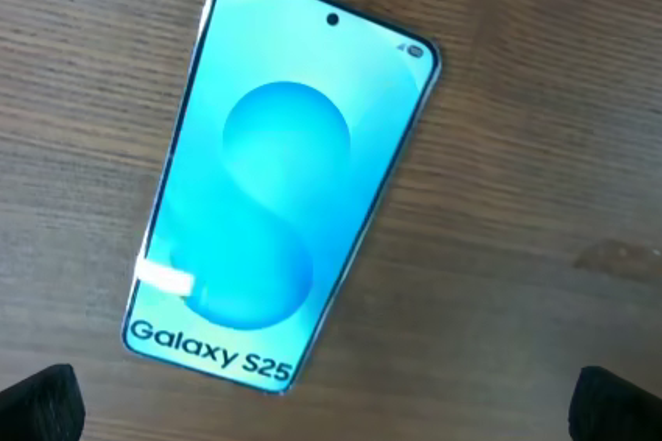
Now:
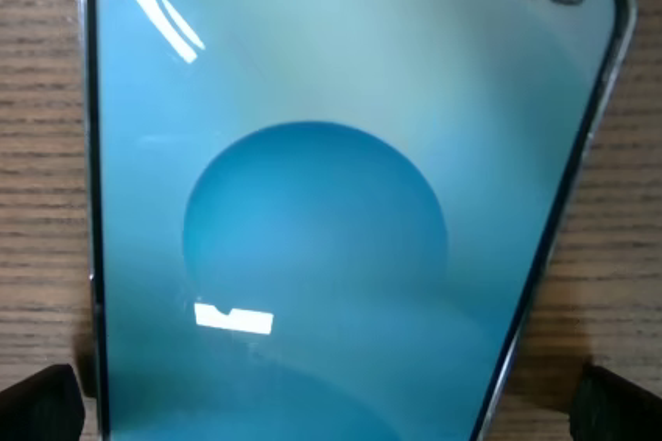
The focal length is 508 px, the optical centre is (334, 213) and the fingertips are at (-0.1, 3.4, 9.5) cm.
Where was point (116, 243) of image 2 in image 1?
[185, 124]
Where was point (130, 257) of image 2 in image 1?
[194, 133]
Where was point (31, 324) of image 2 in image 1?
[118, 164]
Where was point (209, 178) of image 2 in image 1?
[245, 99]
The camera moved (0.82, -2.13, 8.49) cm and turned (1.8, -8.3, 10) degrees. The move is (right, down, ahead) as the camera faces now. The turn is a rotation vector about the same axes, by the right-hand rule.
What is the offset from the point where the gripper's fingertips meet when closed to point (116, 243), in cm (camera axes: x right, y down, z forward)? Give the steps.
In image 1: (185, 124)
Lens distortion: small
Without the rotation = (185, 124) rotated by (-1.8, 8.3, -10) degrees = (251, 163)
Shift in x = 251 - 116 = 135 px
Pixels from centre = 251 - 334 = -83 px
Depth = (focal length × move right - pixels from centre × move ahead) / shift = (508 × 0.82 - (-83) × 8.49) / 135 = (416.56 - (-704.67)) / 135 = 1121.23 / 135 = 8.3 cm
Right of the camera = (x - centre x) × depth / focal length = (116 - 334) × 8.3 / 508 = -3.6 cm
Down from the camera = (y - centre y) × depth / focal length = (243 - 213) × 8.3 / 508 = 0.5 cm
Offset = (right, down, depth) - fingertips = (-3.6, 0.5, 8.3) - (-0.1, 3.4, 9.5) = (-3.5, -2.9, -1.2) cm
If I closed now, would that point be between the fingertips? no
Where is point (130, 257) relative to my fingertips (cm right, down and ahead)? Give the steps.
In image 1: (194, 133)
Lens distortion: small
Without the rotation = (194, 133) rotated by (-1.8, 8.3, -10) degrees = (261, 170)
Shift in x = 261 - 130 = 131 px
Pixels from centre = 261 - 334 = -73 px
Depth = (focal length × move right - pixels from centre × move ahead) / shift = (508 × 0.82 - (-73) × 8.49) / 131 = (416.56 - (-619.77)) / 131 = 1036.33 / 131 = 7.9 cm
Right of the camera = (x - centre x) × depth / focal length = (130 - 334) × 7.9 / 508 = -3.2 cm
Down from the camera = (y - centre y) × depth / focal length = (257 - 213) × 7.9 / 508 = 0.7 cm
Offset = (right, down, depth) - fingertips = (-3.2, 0.7, 7.9) - (-0.1, 3.4, 9.5) = (-3.1, -2.7, -1.6) cm
If I closed now, would that point be between the fingertips? no
